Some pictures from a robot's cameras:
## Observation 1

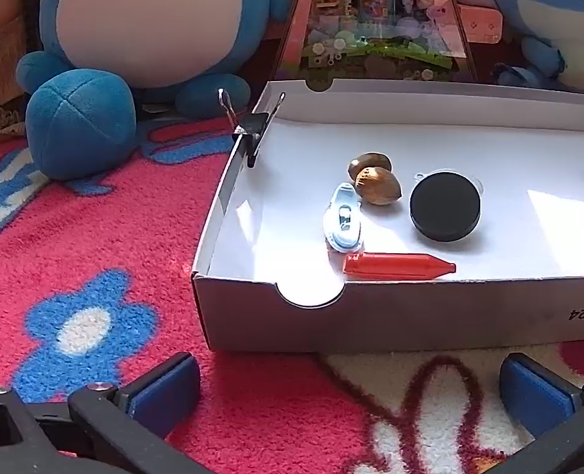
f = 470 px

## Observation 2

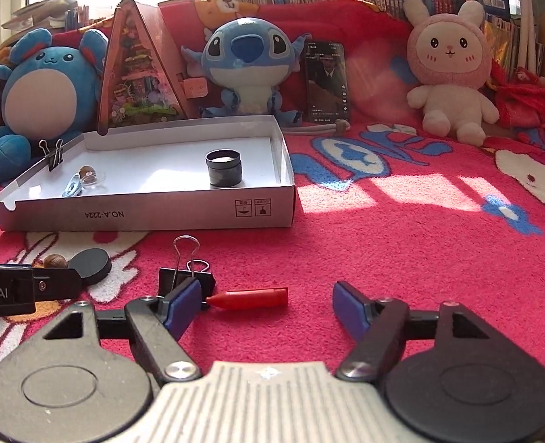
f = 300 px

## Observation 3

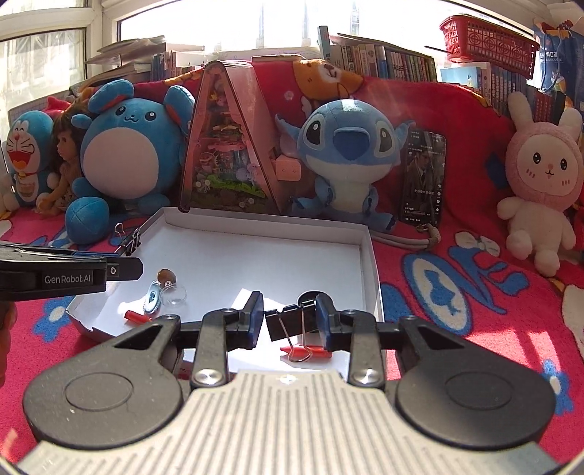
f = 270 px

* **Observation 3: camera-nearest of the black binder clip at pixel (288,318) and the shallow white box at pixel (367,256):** The black binder clip.
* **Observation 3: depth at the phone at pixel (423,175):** 41 cm.
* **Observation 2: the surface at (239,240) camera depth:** 22 cm.
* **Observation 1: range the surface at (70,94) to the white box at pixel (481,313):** 26 cm.
